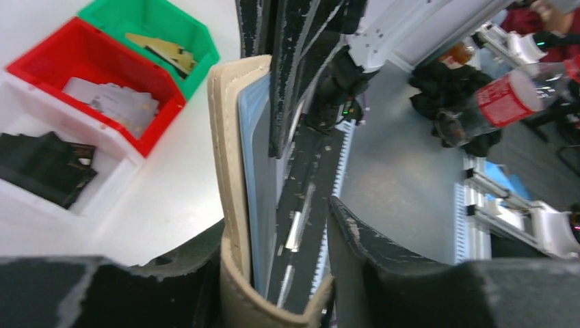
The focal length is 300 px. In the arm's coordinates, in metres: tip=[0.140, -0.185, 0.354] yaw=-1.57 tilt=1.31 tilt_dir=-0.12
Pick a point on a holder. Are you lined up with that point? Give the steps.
Holder: at (229, 171)
Where the gripper would land if lowered vertically: (196, 261)
Error right in the picture ≈ -0.043 m, ignoring height (the point only appears right of the landing spot because of the viewpoint)
Error up in the picture ≈ -0.011 m, ignoring height (the point only appears above the landing spot because of the viewpoint)
Picture right, in the arm's axes = (cos(yaw), sin(yaw)) = (cos(-1.57), sin(-1.57)) = (0.001, -1.000)
Picture up, in the arm's axes = (-sin(yaw), cos(yaw)) = (1.000, 0.001)
Move = error right × picture right + error up × picture up = -0.043 × (0.001, -1.000) + (-0.011) × (1.000, 0.001) = (-0.011, 0.043) m
Goal = tip + move = (0.140, -0.185) + (-0.011, 0.043) = (0.129, -0.142) m
Distance to move = √((-0.011)² + 0.043²) = 0.044 m
Lined up (within 0.02 m)? 0.044 ≥ 0.02, so no
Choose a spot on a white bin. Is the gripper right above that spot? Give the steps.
White bin: at (42, 116)
Where the gripper would land if lowered vertically: (196, 261)
Error right in the picture ≈ -0.230 m
Error up in the picture ≈ 0.178 m
Picture right, in the arm's axes = (cos(yaw), sin(yaw)) = (cos(-1.57), sin(-1.57)) = (0.001, -1.000)
Picture up, in the arm's axes = (-sin(yaw), cos(yaw)) = (1.000, 0.001)
Move = error right × picture right + error up × picture up = -0.230 × (0.001, -1.000) + 0.178 × (1.000, 0.001) = (0.178, 0.230) m
Goal = tip + move = (0.140, -0.185) + (0.178, 0.230) = (0.318, 0.045) m
Distance to move = √(0.178² + 0.230²) = 0.291 m
Lined up (within 0.02 m)? 0.291 ≥ 0.02, so no
